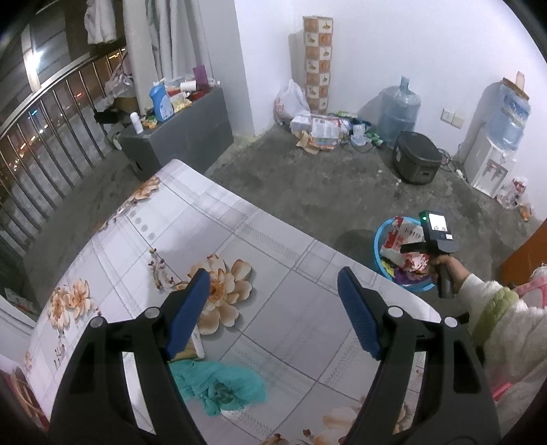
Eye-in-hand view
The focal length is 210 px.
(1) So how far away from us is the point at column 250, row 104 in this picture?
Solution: 113.1 centimeters
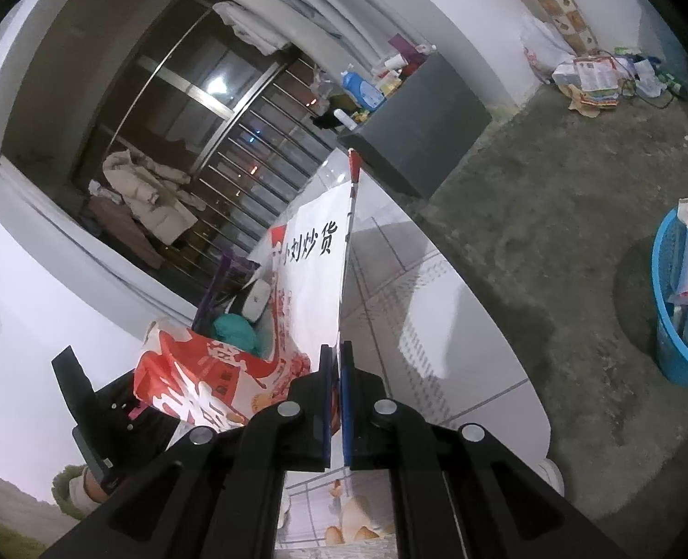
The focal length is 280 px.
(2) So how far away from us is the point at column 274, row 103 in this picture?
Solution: 198.2 centimeters
